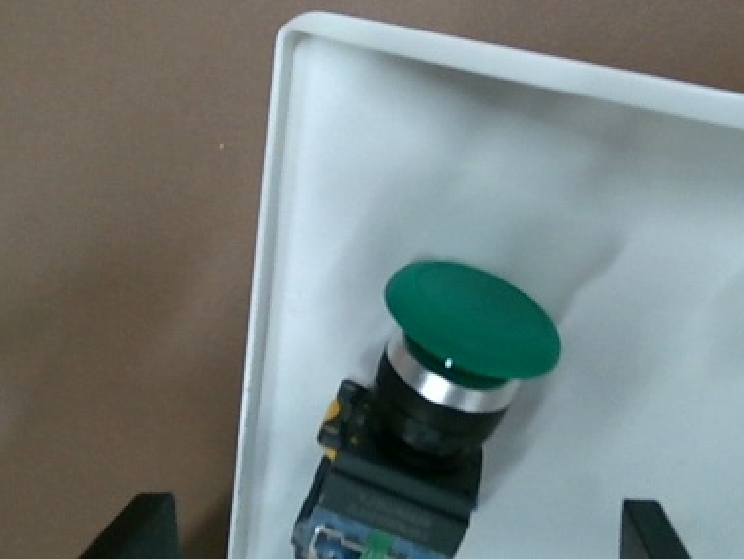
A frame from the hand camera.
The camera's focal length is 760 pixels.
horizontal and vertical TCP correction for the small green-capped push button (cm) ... right 1.6, then up 3.6
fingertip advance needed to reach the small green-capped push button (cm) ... 2.4
